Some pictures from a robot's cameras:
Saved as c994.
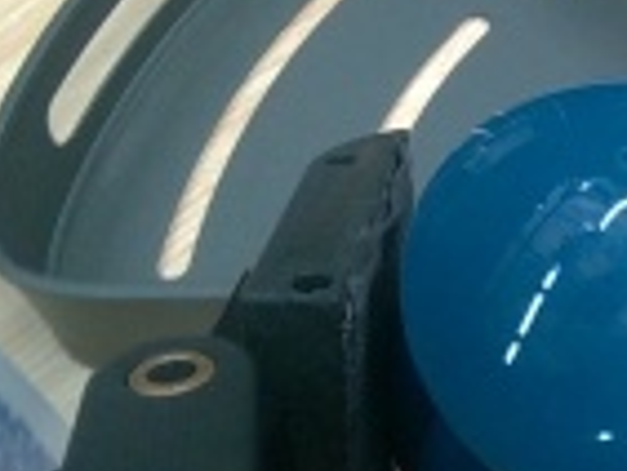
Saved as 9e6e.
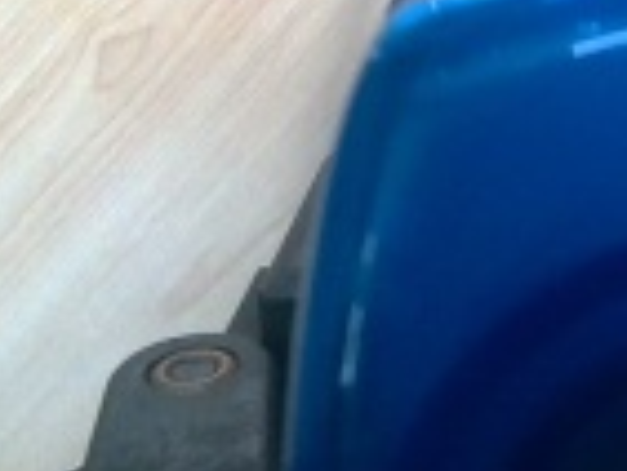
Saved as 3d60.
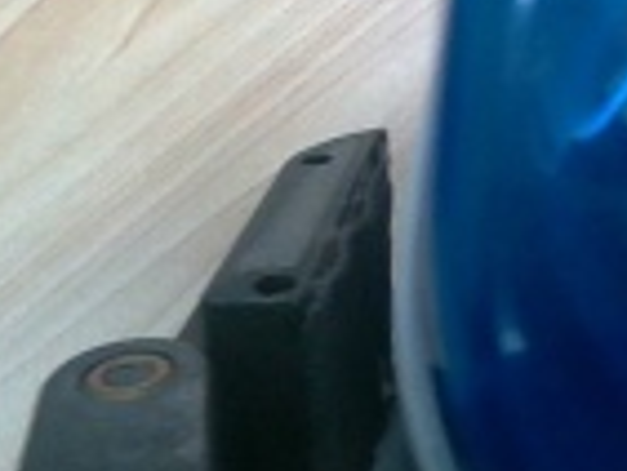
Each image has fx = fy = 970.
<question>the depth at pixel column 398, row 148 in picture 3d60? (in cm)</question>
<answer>Around 20.9 cm.</answer>
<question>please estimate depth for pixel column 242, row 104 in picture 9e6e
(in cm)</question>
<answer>Around 26.1 cm.</answer>
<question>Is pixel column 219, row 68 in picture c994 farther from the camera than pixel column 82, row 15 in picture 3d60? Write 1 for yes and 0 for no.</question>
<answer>1</answer>
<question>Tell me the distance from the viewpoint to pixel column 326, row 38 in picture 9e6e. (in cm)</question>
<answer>Around 25.8 cm.</answer>
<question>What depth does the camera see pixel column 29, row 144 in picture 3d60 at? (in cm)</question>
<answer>Around 21.9 cm.</answer>
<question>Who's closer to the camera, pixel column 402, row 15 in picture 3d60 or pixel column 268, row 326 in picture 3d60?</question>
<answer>Pixel column 268, row 326 in picture 3d60.</answer>
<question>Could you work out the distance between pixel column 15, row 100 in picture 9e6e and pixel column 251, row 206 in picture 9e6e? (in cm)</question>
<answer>Around 7.0 cm.</answer>
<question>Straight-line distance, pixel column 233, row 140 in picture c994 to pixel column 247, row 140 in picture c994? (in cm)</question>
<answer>Around 0.3 cm.</answer>
